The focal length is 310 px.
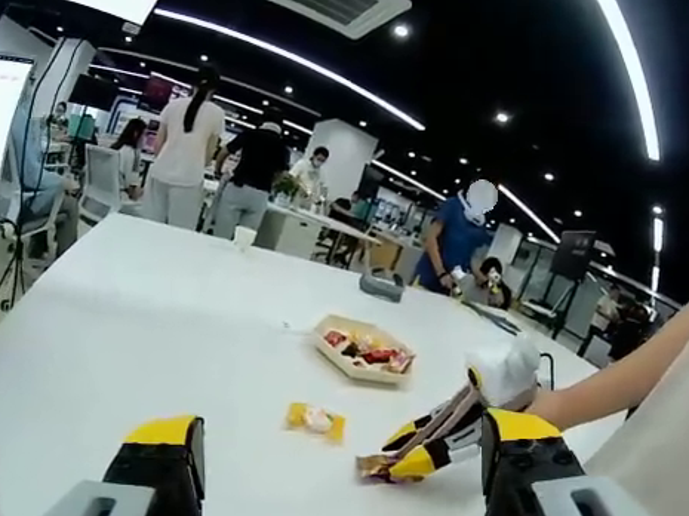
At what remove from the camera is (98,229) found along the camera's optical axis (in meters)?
0.65

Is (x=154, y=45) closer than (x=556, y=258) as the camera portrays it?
No

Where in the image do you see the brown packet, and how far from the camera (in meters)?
[374, 469], 0.289 meters

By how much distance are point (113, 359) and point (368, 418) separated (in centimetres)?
35.3

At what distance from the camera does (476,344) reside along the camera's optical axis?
0.97 m

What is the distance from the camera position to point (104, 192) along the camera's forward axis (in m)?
1.63

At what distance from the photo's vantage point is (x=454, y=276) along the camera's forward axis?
69.49 inches

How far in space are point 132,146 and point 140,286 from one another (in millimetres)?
1964

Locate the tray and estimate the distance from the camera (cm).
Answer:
(343, 359), 49.7 cm

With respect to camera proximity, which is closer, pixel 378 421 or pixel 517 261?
pixel 378 421

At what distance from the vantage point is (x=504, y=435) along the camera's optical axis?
0.08 m

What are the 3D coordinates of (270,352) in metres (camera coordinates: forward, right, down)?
(0.483, -0.120, 0.152)

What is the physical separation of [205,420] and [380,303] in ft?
2.61

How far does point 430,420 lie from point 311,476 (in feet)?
0.50

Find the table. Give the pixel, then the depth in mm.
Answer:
[194, 335], 434 mm

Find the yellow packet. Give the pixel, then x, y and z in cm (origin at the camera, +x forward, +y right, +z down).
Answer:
[317, 420], at (34.2, -3.2, 19.5)

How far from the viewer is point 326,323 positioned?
2.039 ft

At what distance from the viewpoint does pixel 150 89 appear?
204.8cm

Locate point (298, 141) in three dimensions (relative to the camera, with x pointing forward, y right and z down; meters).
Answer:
(5.880, -0.899, -2.312)

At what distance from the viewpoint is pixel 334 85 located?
4.50 metres

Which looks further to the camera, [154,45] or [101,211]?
[154,45]
